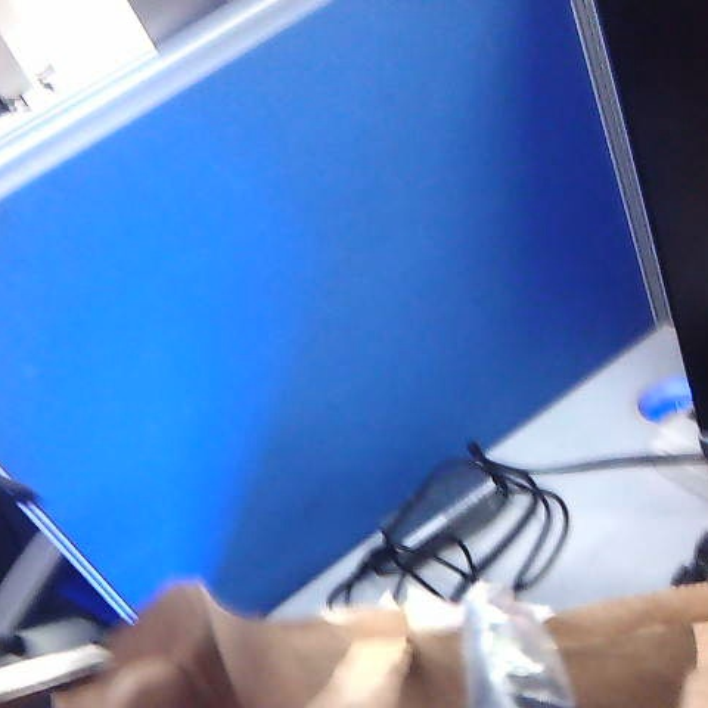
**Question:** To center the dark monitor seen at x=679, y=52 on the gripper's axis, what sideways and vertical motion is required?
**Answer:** 16.1 centimeters to the right, 4.3 centimeters up

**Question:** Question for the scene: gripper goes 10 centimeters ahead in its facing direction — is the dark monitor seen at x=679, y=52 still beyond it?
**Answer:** Yes

